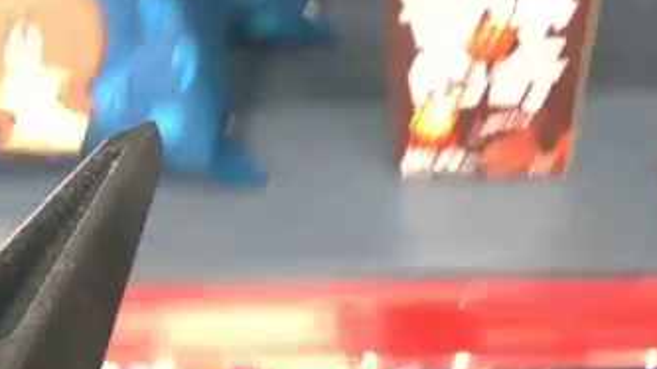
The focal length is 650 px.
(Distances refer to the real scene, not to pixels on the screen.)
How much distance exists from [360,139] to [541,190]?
108mm

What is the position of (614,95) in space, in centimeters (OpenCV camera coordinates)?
(17.4, -5.4, 38.3)

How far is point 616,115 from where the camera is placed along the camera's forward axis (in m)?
0.369

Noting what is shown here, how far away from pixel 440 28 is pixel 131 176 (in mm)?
213

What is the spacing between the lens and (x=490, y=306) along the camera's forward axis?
29.7 centimetres

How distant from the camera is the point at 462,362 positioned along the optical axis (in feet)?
1.015

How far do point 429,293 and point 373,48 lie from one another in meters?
0.212

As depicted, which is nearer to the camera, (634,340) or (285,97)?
(634,340)

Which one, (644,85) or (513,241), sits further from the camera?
(644,85)

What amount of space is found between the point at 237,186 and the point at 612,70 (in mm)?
245

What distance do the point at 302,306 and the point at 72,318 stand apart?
0.231m

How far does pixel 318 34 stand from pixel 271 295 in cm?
22.6

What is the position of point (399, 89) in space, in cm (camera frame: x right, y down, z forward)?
(3.5, -4.6, 31.3)

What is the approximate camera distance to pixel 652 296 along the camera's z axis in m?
0.288

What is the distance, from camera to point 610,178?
1.092 feet

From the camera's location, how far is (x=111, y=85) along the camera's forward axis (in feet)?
1.069

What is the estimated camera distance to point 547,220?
0.317 metres

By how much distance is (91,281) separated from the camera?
8.9cm

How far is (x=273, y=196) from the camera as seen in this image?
0.354m

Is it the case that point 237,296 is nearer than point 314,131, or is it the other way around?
point 237,296

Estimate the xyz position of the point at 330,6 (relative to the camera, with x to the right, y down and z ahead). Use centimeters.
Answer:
(0.3, -13.7, 50.1)
